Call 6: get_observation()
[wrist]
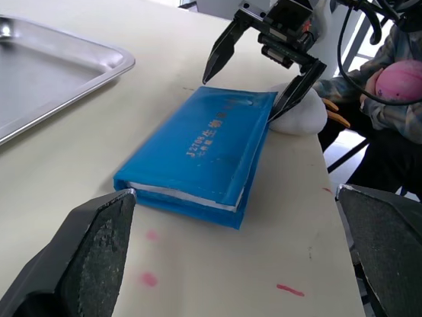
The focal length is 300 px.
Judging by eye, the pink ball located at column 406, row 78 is 89 centimeters from the camera.
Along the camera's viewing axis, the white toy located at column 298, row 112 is 29 centimeters out.
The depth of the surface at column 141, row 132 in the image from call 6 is 27 centimeters.
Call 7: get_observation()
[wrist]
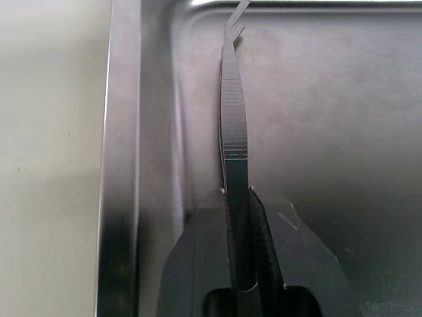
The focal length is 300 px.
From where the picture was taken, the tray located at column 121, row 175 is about 9 centimeters away.
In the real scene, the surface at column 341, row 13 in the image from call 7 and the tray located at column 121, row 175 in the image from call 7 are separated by 14 centimeters, point to point.
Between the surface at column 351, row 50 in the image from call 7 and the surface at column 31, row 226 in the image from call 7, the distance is 16 centimeters.
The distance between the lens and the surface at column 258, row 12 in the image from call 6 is 30 centimeters.
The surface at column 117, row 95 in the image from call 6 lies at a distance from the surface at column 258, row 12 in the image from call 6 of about 17 centimeters.
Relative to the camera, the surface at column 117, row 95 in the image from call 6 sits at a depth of 32 centimeters.
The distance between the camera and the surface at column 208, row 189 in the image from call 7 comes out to 11 centimeters.
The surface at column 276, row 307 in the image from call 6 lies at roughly 16 centimeters from the camera.
